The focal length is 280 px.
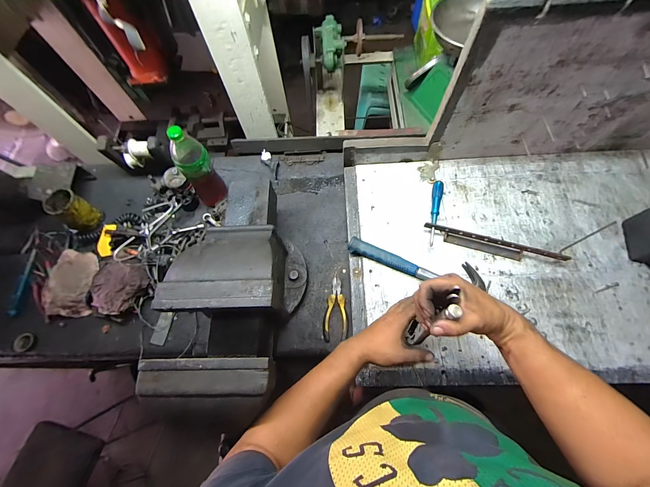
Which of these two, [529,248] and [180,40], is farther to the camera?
[180,40]

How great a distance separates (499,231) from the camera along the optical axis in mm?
731

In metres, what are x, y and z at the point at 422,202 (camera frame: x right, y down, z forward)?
(0.265, -0.111, 0.771)

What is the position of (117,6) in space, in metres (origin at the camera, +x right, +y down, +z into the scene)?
(-0.546, -0.624, 0.749)

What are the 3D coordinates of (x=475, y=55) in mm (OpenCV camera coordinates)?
(276, -343, 520)

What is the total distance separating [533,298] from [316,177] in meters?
0.646

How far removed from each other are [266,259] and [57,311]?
1.935 feet

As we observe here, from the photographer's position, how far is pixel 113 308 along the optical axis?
0.677 meters

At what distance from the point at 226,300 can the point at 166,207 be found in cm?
50.5

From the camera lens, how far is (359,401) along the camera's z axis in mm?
603

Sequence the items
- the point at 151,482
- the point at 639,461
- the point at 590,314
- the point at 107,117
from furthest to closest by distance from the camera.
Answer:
the point at 107,117, the point at 151,482, the point at 590,314, the point at 639,461

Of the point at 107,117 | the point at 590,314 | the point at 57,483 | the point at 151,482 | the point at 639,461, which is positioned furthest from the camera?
the point at 107,117

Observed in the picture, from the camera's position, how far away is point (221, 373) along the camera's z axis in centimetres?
41.3

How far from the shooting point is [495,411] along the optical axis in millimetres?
852

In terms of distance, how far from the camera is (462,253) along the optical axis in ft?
2.360

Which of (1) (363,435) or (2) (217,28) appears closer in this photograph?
(1) (363,435)

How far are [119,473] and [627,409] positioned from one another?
5.330 ft

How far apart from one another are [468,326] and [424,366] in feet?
0.985

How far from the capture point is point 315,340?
67.8 centimetres

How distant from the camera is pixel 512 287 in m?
0.677

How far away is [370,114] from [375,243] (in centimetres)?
108.3

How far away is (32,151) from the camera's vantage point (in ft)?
6.076
